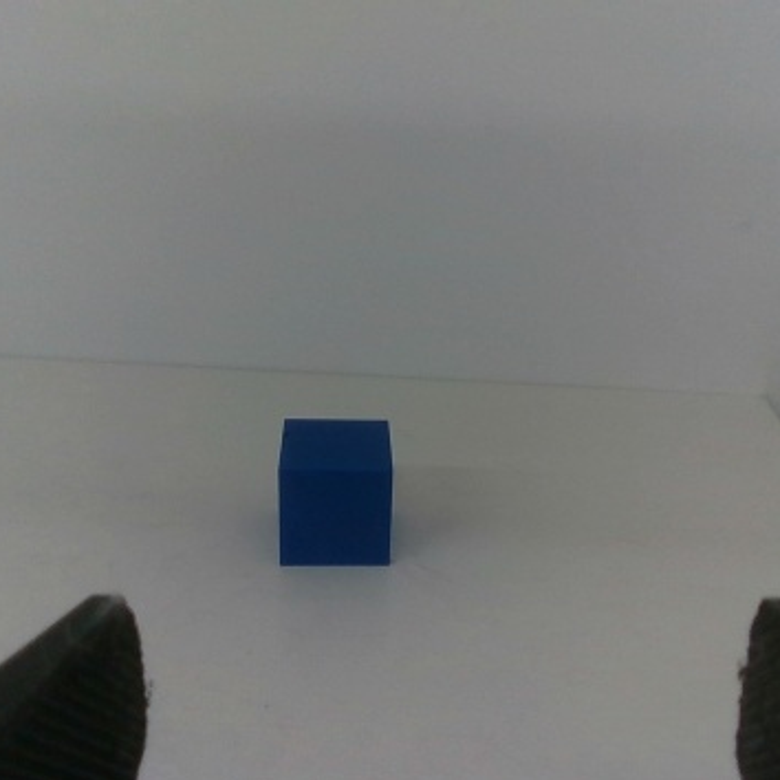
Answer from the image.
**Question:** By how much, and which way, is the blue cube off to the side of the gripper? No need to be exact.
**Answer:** 3 centimeters left.

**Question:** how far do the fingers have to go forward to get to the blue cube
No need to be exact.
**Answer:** 29 centimeters.

